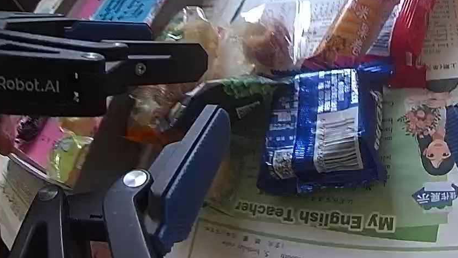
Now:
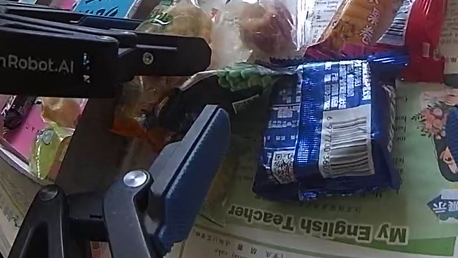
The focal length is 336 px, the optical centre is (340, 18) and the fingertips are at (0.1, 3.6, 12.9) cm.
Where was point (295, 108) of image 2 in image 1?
[293, 112]
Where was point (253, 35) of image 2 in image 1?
[255, 51]
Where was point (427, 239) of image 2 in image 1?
[412, 227]
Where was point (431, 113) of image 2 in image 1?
[415, 115]
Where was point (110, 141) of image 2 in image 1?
[125, 147]
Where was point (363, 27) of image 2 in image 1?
[353, 41]
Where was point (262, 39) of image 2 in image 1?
[263, 55]
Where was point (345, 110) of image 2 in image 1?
[336, 113]
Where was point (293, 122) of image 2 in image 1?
[291, 125]
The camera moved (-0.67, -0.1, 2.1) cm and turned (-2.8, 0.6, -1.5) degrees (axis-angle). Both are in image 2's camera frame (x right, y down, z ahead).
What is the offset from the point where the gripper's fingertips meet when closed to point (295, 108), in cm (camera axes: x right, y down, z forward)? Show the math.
In image 1: (293, 112)
Lens distortion: too large to triangulate
Depth ≈ 14.4 cm
Right of the camera = (x - centre x) * depth / focal length = (295 - 340) * 14.4 / 336 = -1.9 cm
Down from the camera = (y - centre y) * depth / focal length = (108 - 18) * 14.4 / 336 = 3.9 cm
Offset = (right, down, depth) - fingertips = (-1.9, 3.9, 14.4) - (0.1, 3.6, 12.9) = (-2.0, 0.3, 1.5) cm
Between the fingers? maybe
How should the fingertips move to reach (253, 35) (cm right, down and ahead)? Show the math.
In image 1: (255, 51)
Lens distortion: small
Without the rotation = (255, 51) rotated by (2.8, -0.6, 1.5) degrees = (251, 32)
Shift in y = 32 - 35 = -3 px, too small to triangulate
Depth ≈ 18.2 cm
Right of the camera = (x - centre x) * depth / focal length = (253 - 340) * 18.2 / 336 = -4.7 cm
Down from the camera = (y - centre y) * depth / focal length = (35 - 18) * 18.2 / 336 = 0.9 cm
Offset = (right, down, depth) - fingertips = (-4.7, 0.9, 18.2) - (0.1, 3.6, 12.9) = (-4.8, -2.7, 5.3) cm
Between the fingers? no
